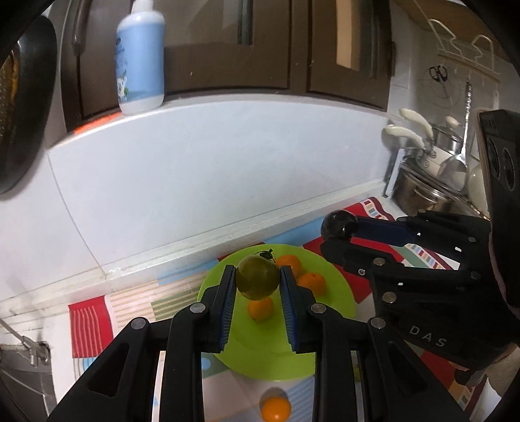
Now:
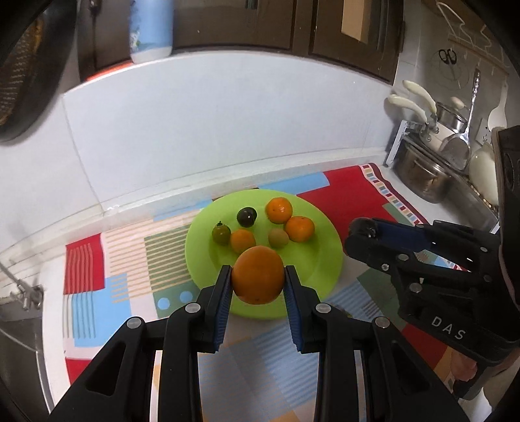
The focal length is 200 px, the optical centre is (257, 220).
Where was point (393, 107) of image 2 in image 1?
[390, 137]
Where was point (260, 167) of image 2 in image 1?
[264, 220]
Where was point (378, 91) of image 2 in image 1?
[374, 123]
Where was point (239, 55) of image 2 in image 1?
[238, 103]
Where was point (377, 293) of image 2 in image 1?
hidden
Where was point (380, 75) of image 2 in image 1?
[374, 103]
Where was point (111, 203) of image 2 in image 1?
[112, 266]
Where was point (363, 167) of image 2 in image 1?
[364, 203]
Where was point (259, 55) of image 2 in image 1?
[259, 101]
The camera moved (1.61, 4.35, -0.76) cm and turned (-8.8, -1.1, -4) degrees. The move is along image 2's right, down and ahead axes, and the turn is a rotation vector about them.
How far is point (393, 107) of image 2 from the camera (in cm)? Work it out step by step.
In image 1: (390, 137)
Lens distortion: too large to triangulate
Depth by eye ~ 38.1 cm
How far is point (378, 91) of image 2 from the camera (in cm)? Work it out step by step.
In image 1: (374, 123)
Lens distortion: too large to triangulate
Depth by eye ~ 32.7 cm
